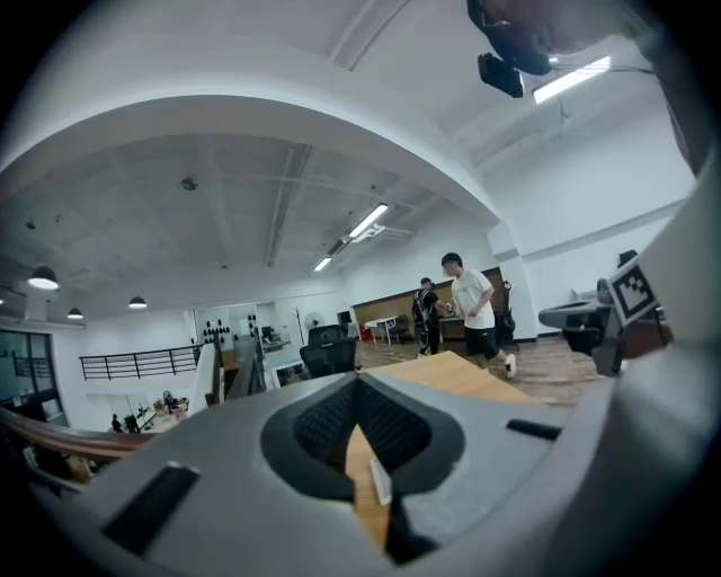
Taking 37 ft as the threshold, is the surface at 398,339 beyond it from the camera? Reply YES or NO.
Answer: NO
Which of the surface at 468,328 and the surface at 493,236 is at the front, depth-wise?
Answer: surface at 468,328
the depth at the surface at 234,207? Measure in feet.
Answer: 8.5
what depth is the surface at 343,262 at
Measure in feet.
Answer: 20.3
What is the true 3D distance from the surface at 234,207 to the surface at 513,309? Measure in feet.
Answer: 17.5
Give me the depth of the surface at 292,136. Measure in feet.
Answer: 2.2
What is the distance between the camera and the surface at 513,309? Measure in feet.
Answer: 7.7
